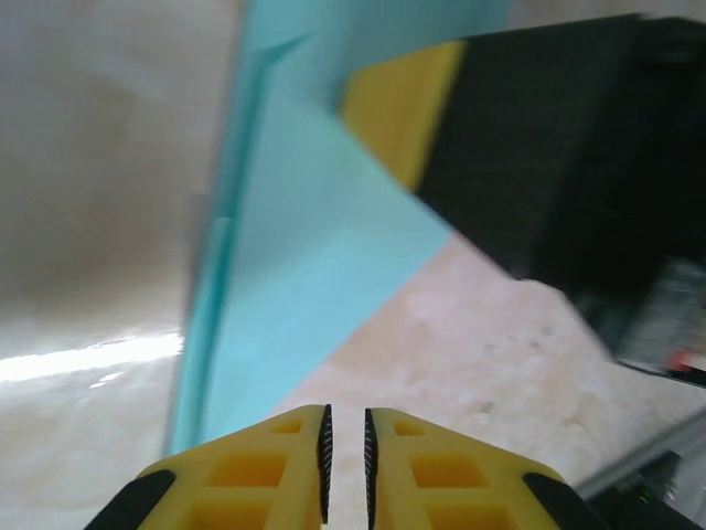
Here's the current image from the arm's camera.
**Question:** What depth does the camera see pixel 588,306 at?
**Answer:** I'd say 0.102 m.

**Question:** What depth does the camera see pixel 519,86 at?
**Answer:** I'd say 0.089 m.

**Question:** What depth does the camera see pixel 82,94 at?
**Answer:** I'd say 0.097 m.

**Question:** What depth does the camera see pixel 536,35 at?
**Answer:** I'd say 0.088 m.

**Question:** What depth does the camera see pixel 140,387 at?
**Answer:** I'd say 0.126 m.

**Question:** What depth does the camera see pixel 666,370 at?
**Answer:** I'd say 0.086 m.

